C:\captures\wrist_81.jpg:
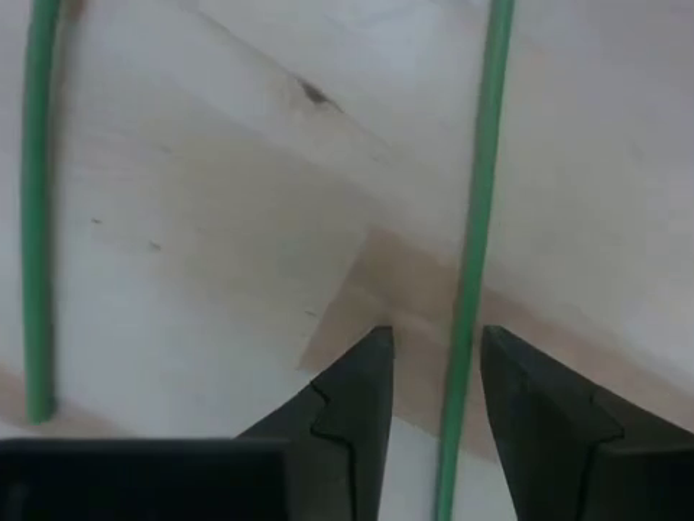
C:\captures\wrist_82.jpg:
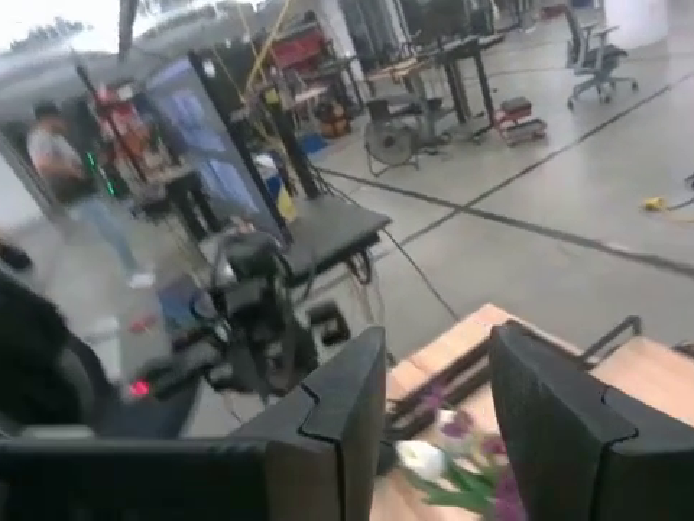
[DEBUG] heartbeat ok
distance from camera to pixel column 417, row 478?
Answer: roughly 43.2 cm
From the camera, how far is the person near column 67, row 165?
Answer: roughly 406.2 cm
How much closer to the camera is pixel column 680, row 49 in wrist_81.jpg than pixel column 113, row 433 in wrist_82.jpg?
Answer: 154.8 cm
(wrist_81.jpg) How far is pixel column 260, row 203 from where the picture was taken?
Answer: roughly 10.4 cm
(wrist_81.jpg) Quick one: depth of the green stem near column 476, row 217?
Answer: roughly 10.2 cm
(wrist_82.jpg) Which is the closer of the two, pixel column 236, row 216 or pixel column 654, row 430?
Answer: pixel column 654, row 430
